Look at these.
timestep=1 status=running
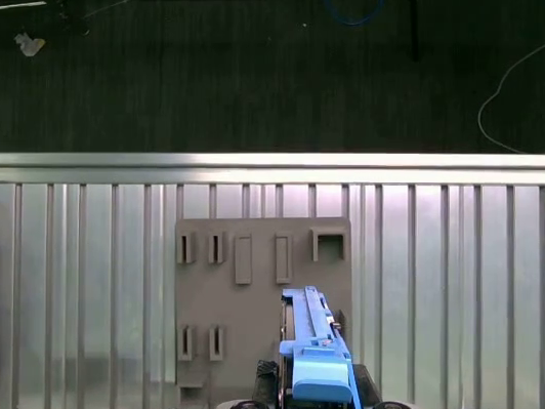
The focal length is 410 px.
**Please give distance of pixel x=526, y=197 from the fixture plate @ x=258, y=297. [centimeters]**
34.3cm

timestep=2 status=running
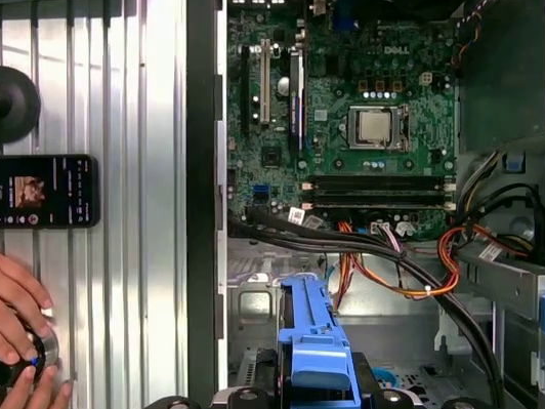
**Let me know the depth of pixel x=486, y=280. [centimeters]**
35.4cm

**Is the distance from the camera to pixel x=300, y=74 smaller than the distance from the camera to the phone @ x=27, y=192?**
yep

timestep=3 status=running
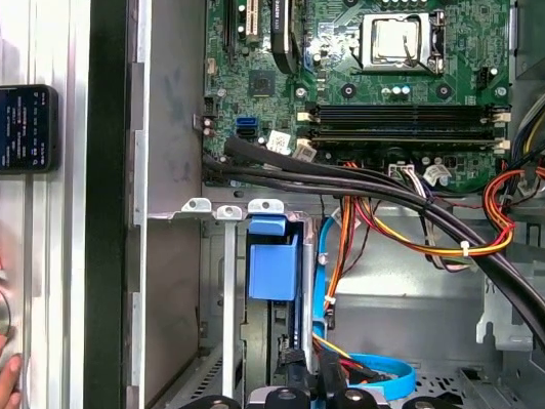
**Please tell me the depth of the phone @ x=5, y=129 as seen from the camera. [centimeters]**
37.5cm

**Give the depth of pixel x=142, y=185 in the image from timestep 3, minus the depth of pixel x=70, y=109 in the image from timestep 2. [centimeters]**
-26.2cm

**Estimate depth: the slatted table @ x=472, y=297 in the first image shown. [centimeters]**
47.6cm

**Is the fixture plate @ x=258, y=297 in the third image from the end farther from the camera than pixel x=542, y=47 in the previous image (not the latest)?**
yep

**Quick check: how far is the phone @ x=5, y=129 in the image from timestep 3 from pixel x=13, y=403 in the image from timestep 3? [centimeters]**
25.2cm

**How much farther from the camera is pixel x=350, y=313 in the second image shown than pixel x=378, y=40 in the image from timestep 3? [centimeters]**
12.8cm

